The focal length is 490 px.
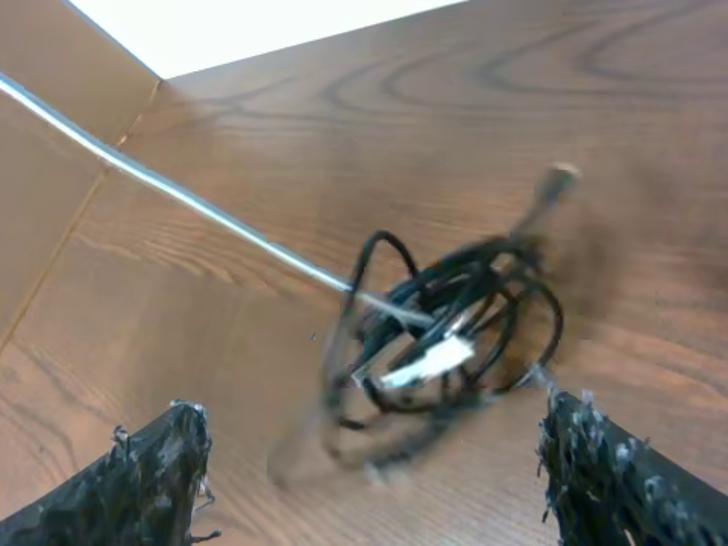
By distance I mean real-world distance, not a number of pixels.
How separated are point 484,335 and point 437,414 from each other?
6.2 cm

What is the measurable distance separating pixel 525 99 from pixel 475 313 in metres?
0.194

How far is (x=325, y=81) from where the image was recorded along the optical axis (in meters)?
0.593

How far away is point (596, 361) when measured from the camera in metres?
0.288

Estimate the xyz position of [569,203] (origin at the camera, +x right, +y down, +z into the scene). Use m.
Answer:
(0.143, -0.048, 0.341)

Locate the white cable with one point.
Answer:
(109, 153)

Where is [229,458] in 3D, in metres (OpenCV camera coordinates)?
(-0.114, 0.158, 0.416)

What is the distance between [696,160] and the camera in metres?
0.305

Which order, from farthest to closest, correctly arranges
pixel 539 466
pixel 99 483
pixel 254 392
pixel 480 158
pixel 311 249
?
pixel 311 249 → pixel 254 392 → pixel 480 158 → pixel 539 466 → pixel 99 483

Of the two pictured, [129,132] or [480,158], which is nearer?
[480,158]

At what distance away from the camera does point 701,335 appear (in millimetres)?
264

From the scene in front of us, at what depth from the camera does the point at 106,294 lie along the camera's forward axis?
2.222 ft

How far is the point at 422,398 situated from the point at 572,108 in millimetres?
245

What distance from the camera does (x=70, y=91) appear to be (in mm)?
831

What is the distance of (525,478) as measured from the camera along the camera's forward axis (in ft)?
0.926

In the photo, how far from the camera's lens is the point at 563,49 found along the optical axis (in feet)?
1.327

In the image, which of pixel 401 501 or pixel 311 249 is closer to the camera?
pixel 401 501

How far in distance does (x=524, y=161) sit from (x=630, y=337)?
15.9 cm
